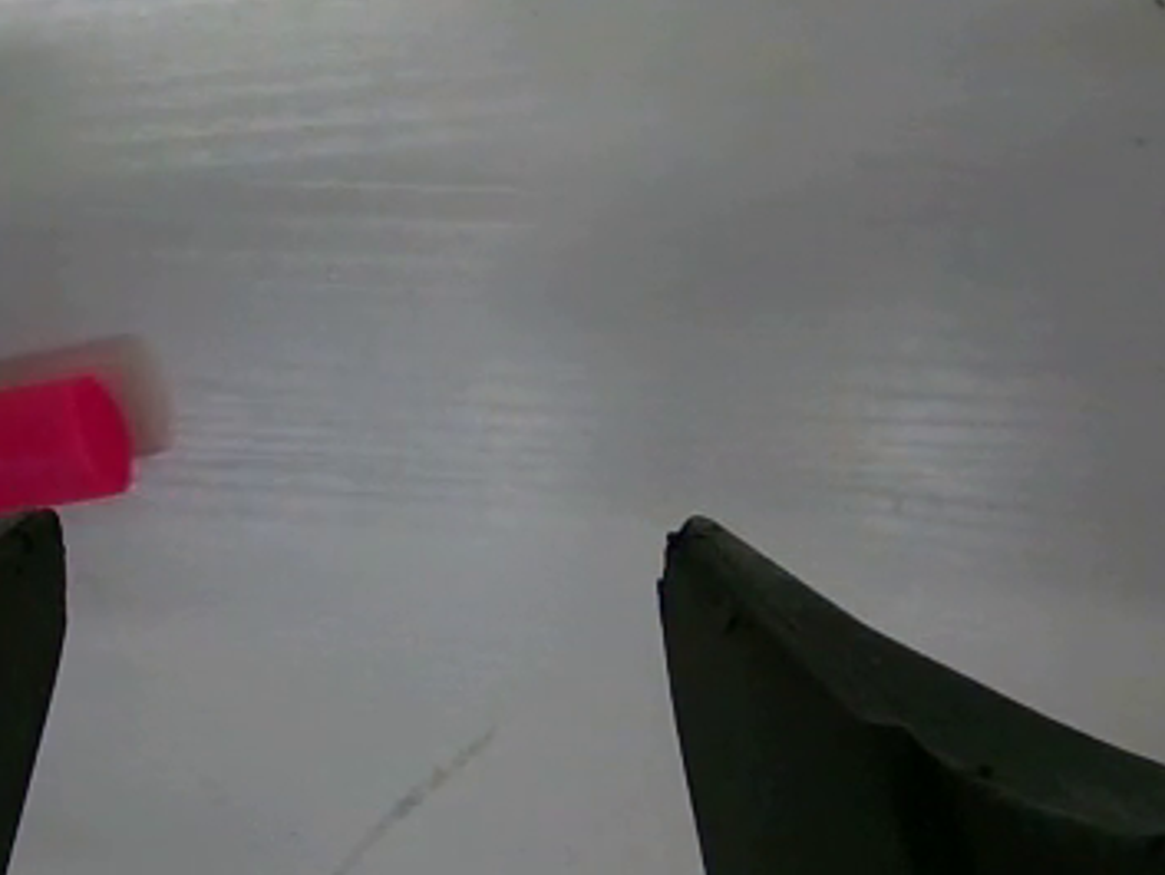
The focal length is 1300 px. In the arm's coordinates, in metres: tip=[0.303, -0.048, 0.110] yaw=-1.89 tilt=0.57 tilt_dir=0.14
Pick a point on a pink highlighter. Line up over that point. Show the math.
Pink highlighter: pixel (44, 444)
Where the gripper would land: (522, 299)
Offset right in the picture: about -0.092 m
Offset up in the picture: about -0.035 m
Picture right, in the arm's axes = (cos(yaw), sin(yaw)) = (cos(-1.89), sin(-1.89)) = (-0.314, -0.949)
Picture up, in the arm's axes = (-sin(yaw), cos(yaw)) = (0.949, -0.314)
Move = offset right * picture right + offset up * picture up = -0.092 * (-0.314, -0.949) + (-0.035) * (0.949, -0.314) = (-0.004, 0.098) m
Goal = tip + move = (0.303, -0.048) + (-0.004, 0.098) = (0.299, 0.050) m
Distance to move = sqrt((-0.004)^2 + 0.098^2) = 0.098 m
Lined up to begin with (within 0.02 m)? 0.098 >= 0.02, so no
